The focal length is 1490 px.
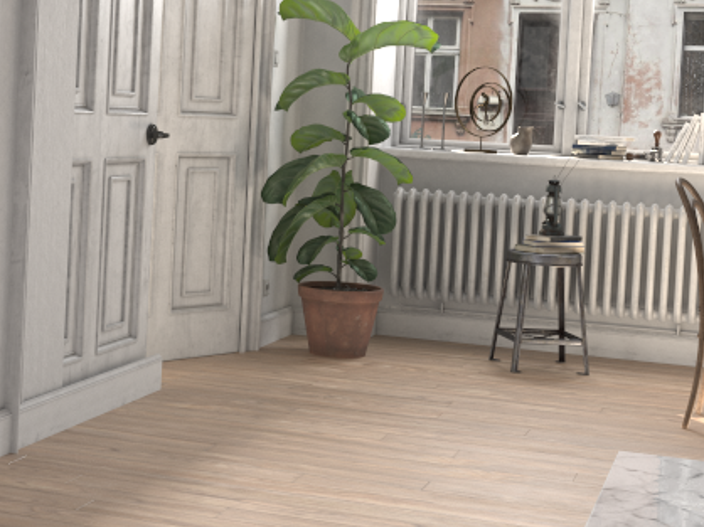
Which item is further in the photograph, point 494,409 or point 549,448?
point 494,409

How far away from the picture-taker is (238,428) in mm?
5173

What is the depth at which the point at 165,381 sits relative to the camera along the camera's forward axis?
5.96 metres

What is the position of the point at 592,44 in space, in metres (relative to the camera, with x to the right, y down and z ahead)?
(1.18, -1.09, 7.49)

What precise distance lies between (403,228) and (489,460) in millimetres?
2651

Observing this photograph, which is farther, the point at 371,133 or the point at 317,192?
the point at 317,192

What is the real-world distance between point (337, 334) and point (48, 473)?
2565mm

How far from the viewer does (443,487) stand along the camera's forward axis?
4.56m

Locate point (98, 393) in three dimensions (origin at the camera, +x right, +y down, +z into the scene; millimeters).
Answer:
(-887, 455, 5206)

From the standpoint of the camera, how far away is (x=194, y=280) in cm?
654

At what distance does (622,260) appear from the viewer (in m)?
7.12

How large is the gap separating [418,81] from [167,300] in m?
2.06

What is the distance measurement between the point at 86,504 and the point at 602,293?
12.5ft

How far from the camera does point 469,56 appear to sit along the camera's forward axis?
7.65m

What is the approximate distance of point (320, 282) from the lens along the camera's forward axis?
706cm

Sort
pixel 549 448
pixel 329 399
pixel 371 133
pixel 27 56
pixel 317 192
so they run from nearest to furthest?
pixel 27 56 → pixel 549 448 → pixel 329 399 → pixel 371 133 → pixel 317 192

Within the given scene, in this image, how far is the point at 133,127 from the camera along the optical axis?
17.8ft

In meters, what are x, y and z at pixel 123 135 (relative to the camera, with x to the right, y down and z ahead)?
(-0.83, -0.46, 5.35)

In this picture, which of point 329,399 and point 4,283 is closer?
point 4,283

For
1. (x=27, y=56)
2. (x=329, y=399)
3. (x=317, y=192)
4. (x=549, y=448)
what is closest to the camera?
(x=27, y=56)

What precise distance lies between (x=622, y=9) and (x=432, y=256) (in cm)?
154

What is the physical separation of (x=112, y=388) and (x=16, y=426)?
0.76m

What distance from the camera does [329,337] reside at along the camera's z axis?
267 inches
